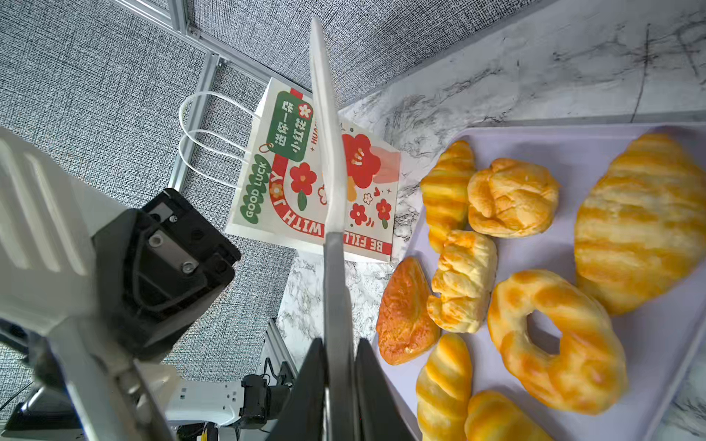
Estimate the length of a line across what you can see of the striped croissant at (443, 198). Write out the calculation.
True span: about 14.5 cm
Edges: (435, 250), (454, 142)
Span in the image = sqrt((454 - 435)^2 + (250 - 142)^2) = 110 px
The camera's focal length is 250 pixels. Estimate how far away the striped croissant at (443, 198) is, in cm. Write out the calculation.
Distance = focal length * true span / span in the image = 250 * 14.5 / 110 = 33.0 cm
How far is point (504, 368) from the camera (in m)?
0.26
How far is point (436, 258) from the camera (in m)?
0.36
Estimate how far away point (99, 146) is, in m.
0.64
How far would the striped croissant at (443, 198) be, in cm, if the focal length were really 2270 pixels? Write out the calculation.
Distance = focal length * true span / span in the image = 2270 * 14.5 / 110 = 299.2 cm
